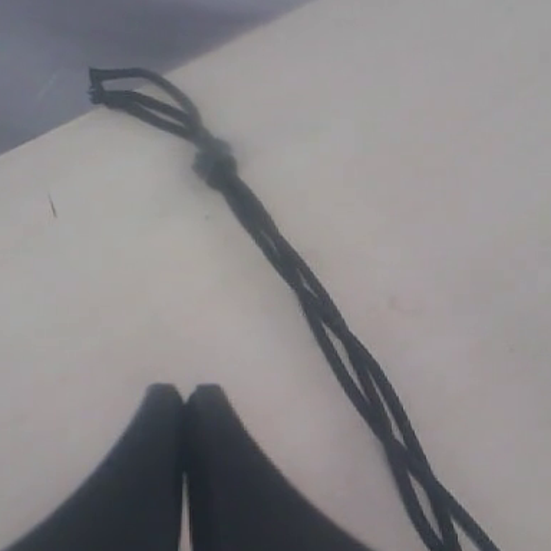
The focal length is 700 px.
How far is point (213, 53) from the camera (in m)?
0.622
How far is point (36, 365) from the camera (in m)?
0.454
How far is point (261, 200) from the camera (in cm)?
50.5
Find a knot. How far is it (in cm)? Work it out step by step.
Location: (214, 164)
Edges: (199, 175), (229, 145)
Size in the image = sqrt((229 - 199)^2 + (175 - 145)^2) = 42 px
True size: about 3.3 cm
Depth = focal length * true size / size in the image = 700 * 3.3 / 42 = 55.0 cm
